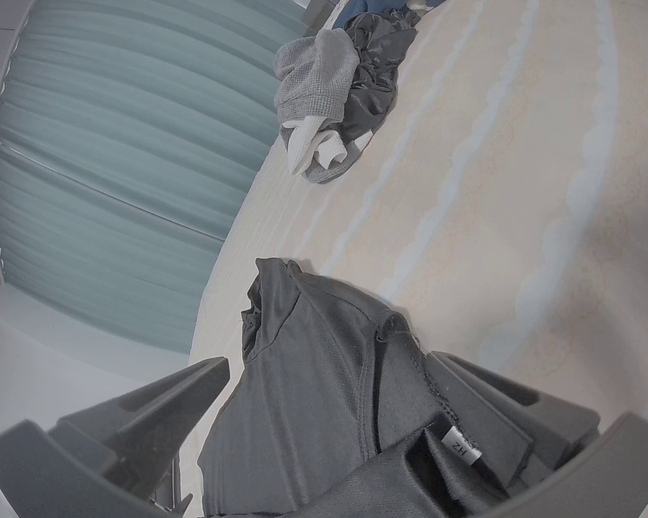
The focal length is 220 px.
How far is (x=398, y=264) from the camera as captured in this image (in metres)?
0.15

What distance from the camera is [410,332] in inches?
4.70

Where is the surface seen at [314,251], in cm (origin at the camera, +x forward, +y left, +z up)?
(25.3, 1.1, 0.9)

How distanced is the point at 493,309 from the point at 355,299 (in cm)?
9.2

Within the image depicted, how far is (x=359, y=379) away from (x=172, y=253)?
1.85 meters

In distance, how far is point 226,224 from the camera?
4.958 ft

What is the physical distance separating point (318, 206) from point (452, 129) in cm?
18.6

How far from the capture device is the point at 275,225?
1.387ft

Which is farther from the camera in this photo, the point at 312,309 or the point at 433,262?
the point at 312,309

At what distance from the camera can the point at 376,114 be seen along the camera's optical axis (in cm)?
21.4

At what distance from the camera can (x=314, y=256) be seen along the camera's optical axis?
249 mm

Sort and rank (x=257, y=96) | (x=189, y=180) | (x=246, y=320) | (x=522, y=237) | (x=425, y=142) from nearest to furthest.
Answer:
(x=522, y=237) < (x=425, y=142) < (x=246, y=320) < (x=257, y=96) < (x=189, y=180)

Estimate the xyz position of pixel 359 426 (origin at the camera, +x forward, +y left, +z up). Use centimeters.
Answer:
(11.9, -2.3, -10.8)

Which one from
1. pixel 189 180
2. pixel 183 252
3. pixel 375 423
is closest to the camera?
pixel 375 423

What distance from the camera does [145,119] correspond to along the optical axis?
95.0 centimetres

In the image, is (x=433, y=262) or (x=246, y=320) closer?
(x=433, y=262)

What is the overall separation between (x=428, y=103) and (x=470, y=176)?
108 mm

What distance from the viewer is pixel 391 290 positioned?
146 millimetres

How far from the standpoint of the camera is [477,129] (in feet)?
0.39

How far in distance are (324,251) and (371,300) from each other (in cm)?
10.1

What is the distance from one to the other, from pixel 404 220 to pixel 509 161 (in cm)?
8.2

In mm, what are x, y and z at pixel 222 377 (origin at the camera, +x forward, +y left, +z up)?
(84, 45, -53)

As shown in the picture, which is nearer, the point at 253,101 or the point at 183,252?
the point at 253,101
